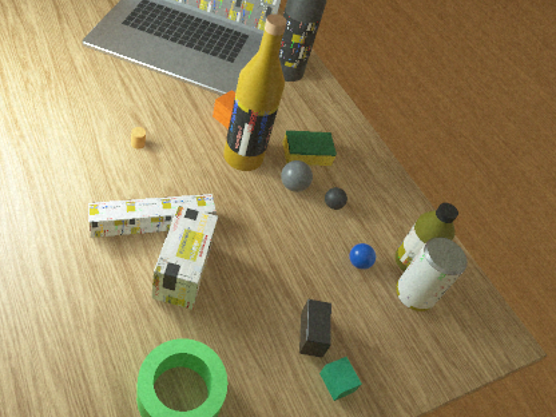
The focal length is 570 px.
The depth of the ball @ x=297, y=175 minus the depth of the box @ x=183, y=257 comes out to 18.1 cm.
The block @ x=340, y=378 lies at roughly 80.5 cm from the camera.
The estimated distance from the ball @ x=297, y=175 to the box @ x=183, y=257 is 27.8 cm.
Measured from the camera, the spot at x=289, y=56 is 117.0 cm away.
